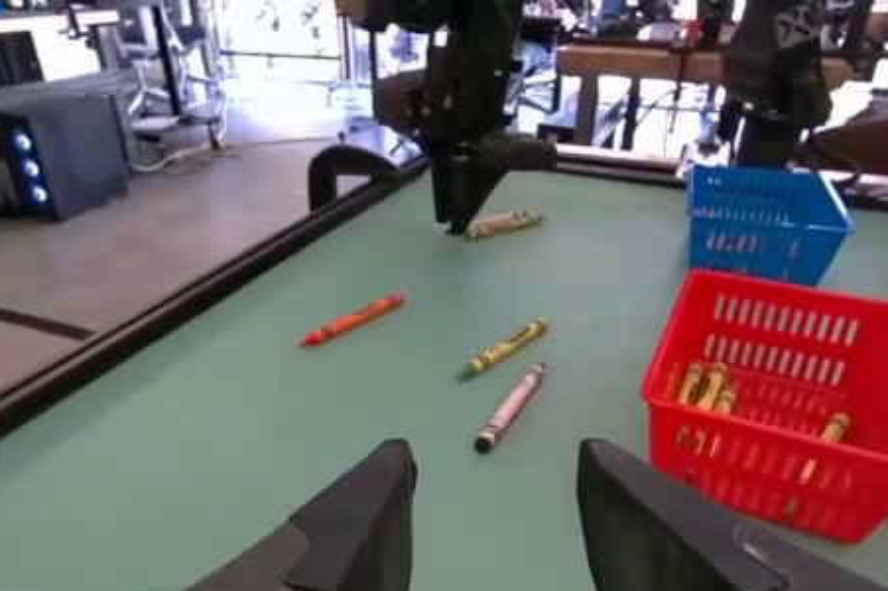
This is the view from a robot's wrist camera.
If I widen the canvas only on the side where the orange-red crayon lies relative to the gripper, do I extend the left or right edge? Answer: left
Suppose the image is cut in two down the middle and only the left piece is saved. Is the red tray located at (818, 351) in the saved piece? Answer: no
